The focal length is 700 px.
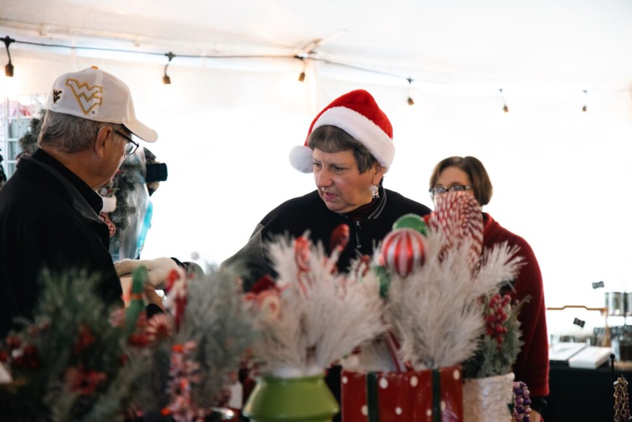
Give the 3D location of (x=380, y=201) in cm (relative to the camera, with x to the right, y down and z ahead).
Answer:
(18, -3, 196)

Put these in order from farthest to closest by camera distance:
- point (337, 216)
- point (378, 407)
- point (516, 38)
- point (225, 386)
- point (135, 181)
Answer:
point (516, 38) > point (135, 181) > point (337, 216) > point (378, 407) > point (225, 386)

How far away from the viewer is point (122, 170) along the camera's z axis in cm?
304

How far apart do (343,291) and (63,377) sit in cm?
35

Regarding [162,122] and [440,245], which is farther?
[162,122]

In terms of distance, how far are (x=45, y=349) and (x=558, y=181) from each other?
523 centimetres

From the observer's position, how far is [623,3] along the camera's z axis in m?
3.89

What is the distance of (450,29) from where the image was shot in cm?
407

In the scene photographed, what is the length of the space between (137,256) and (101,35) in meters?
1.09

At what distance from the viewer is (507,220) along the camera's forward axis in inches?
212

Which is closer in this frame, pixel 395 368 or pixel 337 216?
pixel 395 368

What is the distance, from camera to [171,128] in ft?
12.2

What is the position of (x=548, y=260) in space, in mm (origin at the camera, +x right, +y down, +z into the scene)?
(1832, 389, 5531)

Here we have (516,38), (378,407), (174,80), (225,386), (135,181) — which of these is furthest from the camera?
(516,38)

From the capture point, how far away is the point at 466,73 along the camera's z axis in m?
4.88

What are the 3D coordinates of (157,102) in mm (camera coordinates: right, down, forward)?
(-816, -556, 3615)

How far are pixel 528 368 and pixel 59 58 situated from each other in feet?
8.23

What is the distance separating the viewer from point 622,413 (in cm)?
284

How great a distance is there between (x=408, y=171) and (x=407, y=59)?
29.8 inches

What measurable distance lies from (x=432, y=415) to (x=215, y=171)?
3026 mm

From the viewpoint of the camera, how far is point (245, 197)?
4027mm

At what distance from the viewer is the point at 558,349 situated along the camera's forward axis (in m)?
3.31

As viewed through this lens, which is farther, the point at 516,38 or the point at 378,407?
the point at 516,38
